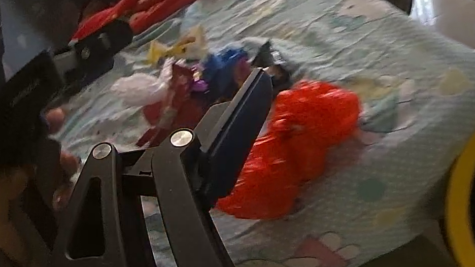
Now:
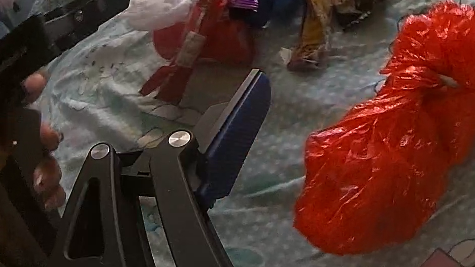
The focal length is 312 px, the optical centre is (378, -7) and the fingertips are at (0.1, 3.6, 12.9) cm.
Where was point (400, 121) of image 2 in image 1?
[271, 149]
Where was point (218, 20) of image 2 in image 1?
[183, 99]
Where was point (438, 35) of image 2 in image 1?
[295, 101]
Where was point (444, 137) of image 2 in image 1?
[298, 161]
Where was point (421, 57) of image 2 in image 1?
[285, 114]
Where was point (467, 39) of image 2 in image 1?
[311, 103]
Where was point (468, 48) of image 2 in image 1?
[312, 108]
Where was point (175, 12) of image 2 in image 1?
[156, 94]
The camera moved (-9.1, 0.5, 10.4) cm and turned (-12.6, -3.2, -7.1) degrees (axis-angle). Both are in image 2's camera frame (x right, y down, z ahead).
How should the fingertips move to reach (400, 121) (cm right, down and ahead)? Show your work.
Match in image 1: (271, 149)
Lens distortion: too large to triangulate
Depth ≈ 12.2 cm
Right of the camera ≈ 0.9 cm
Down from the camera ≈ 5.3 cm
From the fingertips = (right, down, depth) - fingertips = (0.9, 5.3, 12.2) - (0.1, 3.6, 12.9) = (0.8, 1.7, -0.7) cm
If I closed now, would that point be between the fingertips? maybe
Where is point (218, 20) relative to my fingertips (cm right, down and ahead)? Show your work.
Match in image 1: (183, 99)
Lens distortion: too large to triangulate
Depth ≈ 20.0 cm
Right of the camera ≈ -11.4 cm
Down from the camera ≈ 1.9 cm
From the fingertips = (right, down, depth) - fingertips = (-11.4, 1.9, 20.0) - (0.1, 3.6, 12.9) = (-11.5, -1.7, 7.1) cm
If I closed now, would that point be between the fingertips? no
